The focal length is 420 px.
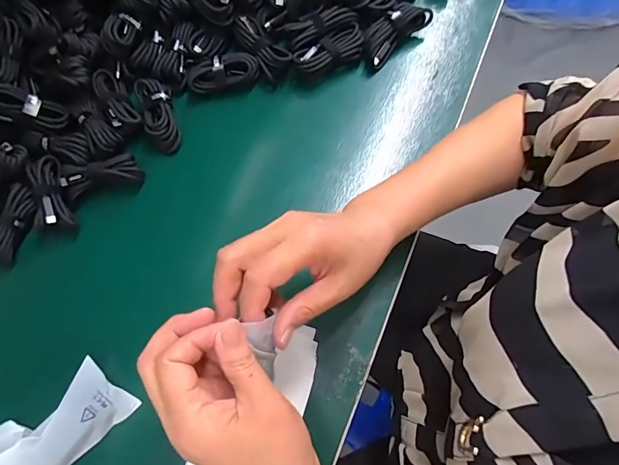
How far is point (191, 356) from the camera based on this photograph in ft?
0.781

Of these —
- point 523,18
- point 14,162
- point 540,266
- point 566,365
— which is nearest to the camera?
point 566,365

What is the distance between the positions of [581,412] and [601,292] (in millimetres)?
63

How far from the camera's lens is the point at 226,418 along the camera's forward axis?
0.729 ft

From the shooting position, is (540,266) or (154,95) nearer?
(540,266)

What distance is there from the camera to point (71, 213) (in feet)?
1.300

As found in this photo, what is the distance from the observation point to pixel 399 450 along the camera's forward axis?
15.58 inches

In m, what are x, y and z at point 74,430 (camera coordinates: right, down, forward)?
(-0.193, 0.162, 0.330)

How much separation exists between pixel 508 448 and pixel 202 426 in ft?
0.538

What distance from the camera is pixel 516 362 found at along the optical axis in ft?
0.817

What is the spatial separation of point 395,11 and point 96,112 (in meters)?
0.329

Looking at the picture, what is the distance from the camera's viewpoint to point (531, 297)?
0.881 feet

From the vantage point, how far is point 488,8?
0.484 m

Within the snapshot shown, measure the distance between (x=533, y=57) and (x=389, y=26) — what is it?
4.149 feet

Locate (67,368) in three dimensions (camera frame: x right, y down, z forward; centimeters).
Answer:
(-22.7, 12.7, 37.7)

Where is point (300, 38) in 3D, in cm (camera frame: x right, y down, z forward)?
(-1.0, -20.2, 44.0)

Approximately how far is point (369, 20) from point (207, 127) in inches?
8.14

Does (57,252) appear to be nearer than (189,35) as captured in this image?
Yes

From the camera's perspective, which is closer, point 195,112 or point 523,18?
point 195,112

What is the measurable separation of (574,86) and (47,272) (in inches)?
19.29

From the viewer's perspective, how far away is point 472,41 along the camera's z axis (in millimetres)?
472

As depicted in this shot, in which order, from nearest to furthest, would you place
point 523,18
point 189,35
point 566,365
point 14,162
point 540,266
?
point 566,365 < point 540,266 < point 14,162 < point 189,35 < point 523,18

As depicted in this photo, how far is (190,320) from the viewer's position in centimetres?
25.0
